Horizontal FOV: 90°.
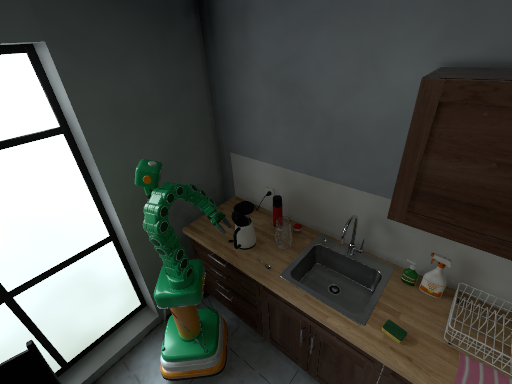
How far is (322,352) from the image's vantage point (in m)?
1.58

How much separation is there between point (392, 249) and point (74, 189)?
209.2 cm

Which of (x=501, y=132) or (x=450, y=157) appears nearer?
(x=501, y=132)

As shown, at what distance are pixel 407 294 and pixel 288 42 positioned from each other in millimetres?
1591

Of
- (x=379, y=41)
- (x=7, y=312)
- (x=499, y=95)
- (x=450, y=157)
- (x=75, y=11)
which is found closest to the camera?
(x=499, y=95)

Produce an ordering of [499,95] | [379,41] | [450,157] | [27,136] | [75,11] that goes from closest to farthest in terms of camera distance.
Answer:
[499,95]
[450,157]
[379,41]
[75,11]
[27,136]

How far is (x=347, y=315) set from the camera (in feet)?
4.46

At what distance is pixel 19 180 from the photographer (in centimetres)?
146.4

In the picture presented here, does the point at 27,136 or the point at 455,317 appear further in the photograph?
the point at 27,136

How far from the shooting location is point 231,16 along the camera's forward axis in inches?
65.42

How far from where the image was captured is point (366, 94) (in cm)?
132.8

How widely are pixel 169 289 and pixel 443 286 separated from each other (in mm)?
1573

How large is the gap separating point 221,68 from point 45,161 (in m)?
1.30

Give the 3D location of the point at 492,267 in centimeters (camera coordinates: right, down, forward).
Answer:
(118.1, 37.7, 128.2)

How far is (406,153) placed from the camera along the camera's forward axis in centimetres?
101.3

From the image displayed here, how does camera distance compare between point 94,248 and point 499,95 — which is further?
point 94,248

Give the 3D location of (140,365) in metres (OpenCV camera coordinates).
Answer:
(-0.931, 1.398, 2.069)

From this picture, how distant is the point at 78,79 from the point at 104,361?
2.05 metres

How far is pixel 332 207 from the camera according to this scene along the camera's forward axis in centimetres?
177.7

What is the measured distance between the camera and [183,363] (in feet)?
6.07

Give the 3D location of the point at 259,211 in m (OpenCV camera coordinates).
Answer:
(0.030, 0.170, 2.236)

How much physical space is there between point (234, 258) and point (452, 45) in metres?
1.59

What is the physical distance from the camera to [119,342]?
7.019ft
